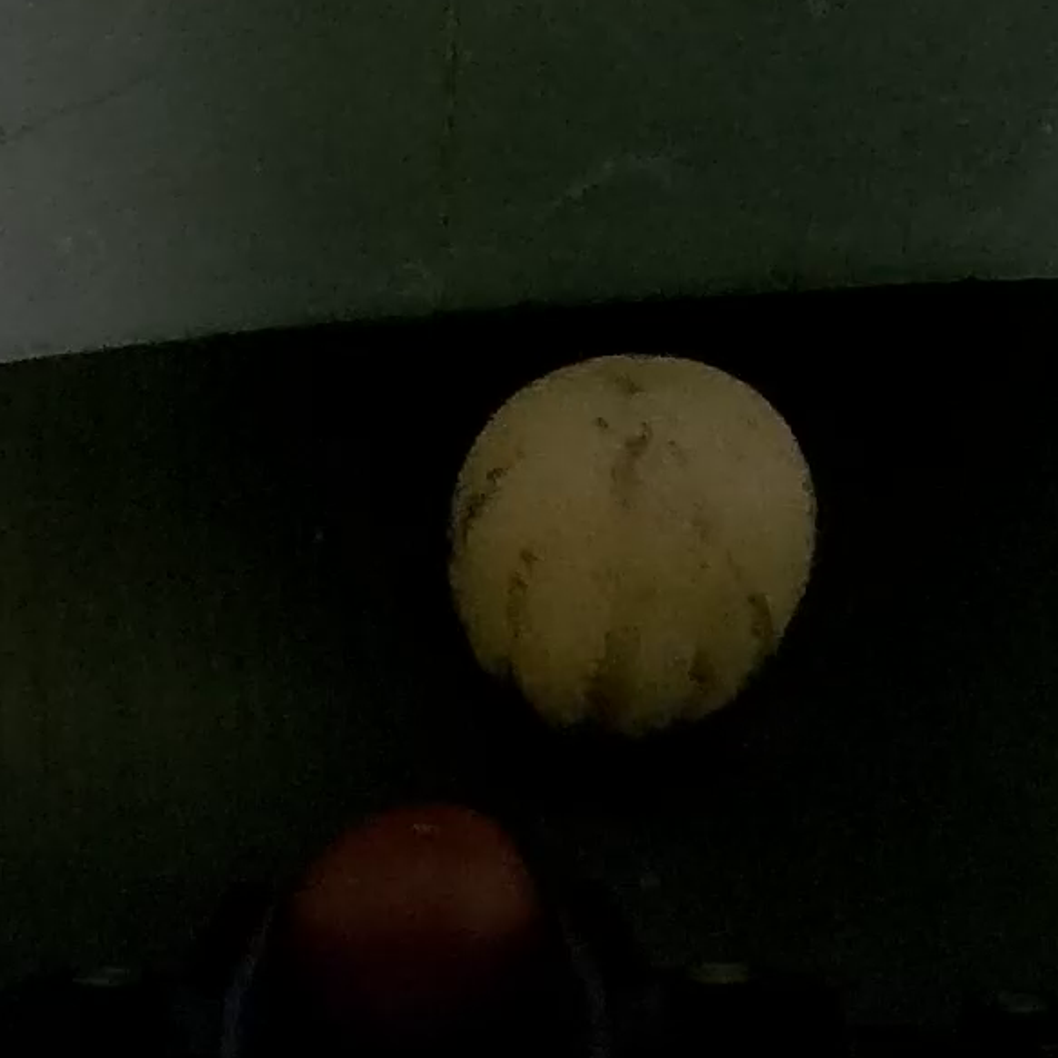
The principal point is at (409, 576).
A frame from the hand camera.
Prompt: What translation vector, in centimeters, points from the camera to the pale striped melon? Axes: x right, y down, z forward.
Response: (2.7, -0.6, 16.5)

